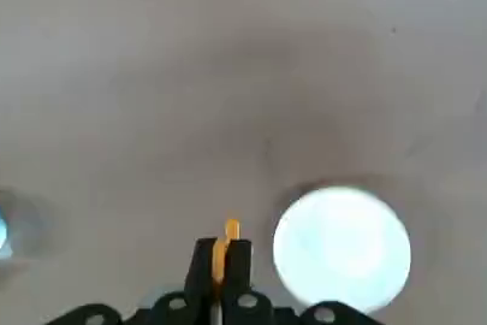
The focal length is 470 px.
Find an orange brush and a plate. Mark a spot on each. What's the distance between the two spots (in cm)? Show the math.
Orange brush: pixel (224, 242), depth ≈ 14.7 cm
Plate: pixel (340, 247), depth ≈ 44.5 cm
Difference across the image ≈ 13.6 cm
Depth difference = 44.5 − 14.7 = 29.8 cm
Total distance = √(difference across the image² + depth difference²) = √(13.6² + 29.8²) = 32.8 cm
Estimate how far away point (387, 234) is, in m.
0.417
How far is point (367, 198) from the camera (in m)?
0.406
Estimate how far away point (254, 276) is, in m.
0.483
